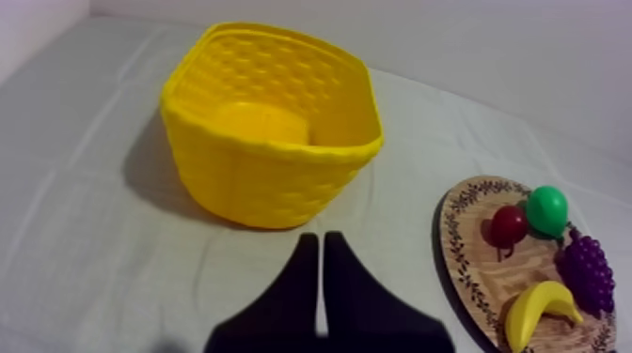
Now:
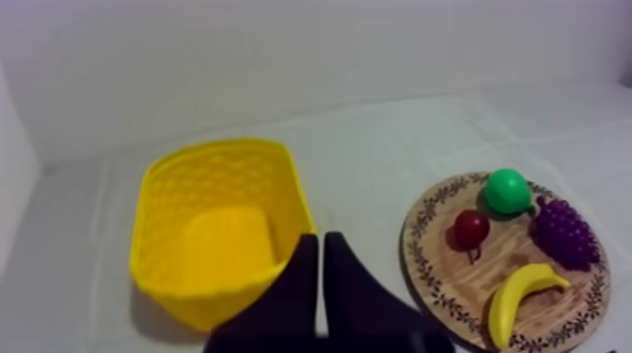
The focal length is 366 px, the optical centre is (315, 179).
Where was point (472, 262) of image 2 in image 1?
[500, 259]
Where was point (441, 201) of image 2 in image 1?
[484, 192]
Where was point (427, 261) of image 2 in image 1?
[460, 238]
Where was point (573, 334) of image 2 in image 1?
out of view
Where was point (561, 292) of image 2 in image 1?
[572, 327]
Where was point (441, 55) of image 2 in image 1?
[516, 72]
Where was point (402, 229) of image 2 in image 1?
[443, 199]
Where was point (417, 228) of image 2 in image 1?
[457, 204]
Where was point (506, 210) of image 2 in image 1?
[540, 228]
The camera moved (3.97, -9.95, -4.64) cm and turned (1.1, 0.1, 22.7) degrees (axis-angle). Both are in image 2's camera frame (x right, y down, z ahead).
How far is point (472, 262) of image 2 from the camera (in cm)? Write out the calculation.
Same point in image 1: (500, 259)
Lens distortion: too large to triangulate
Depth: about 44.5 cm
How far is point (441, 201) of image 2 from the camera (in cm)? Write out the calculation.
Same point in image 1: (484, 192)
Lens distortion: too large to triangulate
Depth: about 52.6 cm
